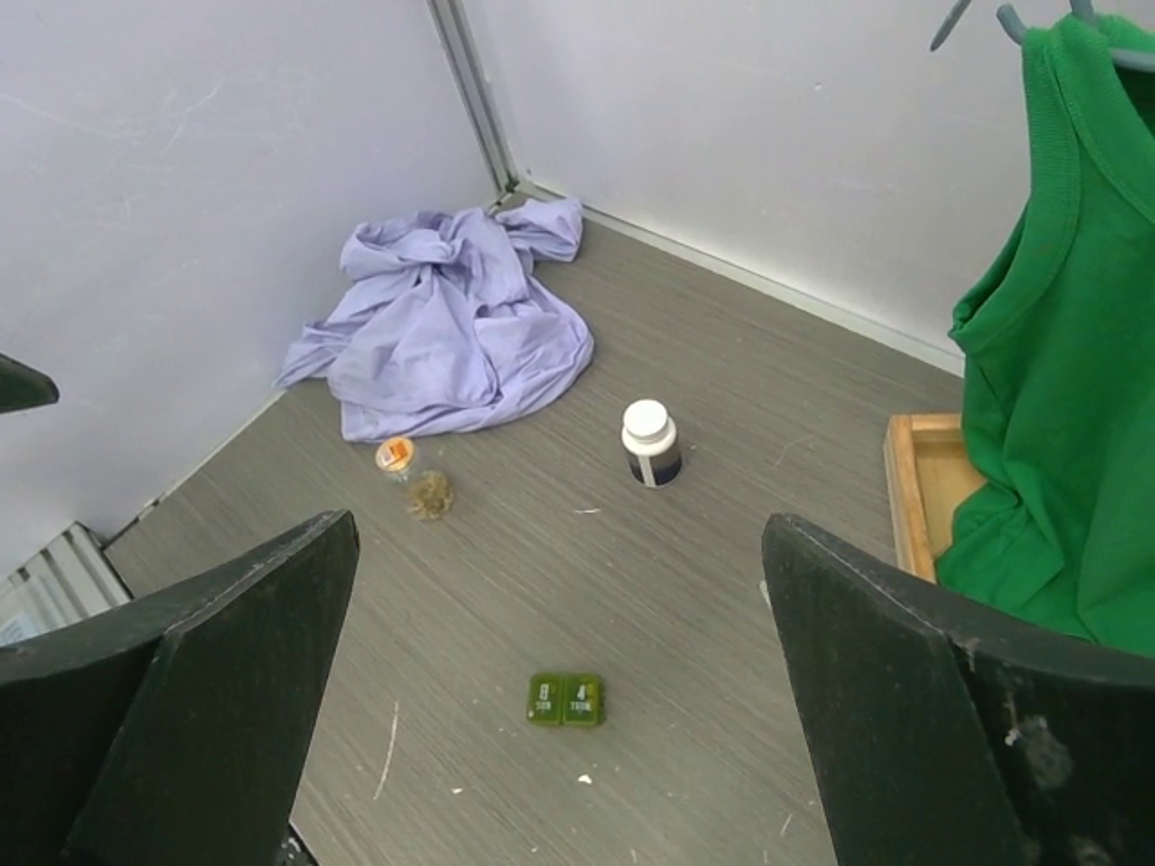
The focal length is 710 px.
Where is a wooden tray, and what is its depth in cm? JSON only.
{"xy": [932, 477], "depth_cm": 62.0}
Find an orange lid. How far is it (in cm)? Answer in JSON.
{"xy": [394, 455], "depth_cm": 70.6}
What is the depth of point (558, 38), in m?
0.786
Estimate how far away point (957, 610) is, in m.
0.089
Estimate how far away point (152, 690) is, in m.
0.079
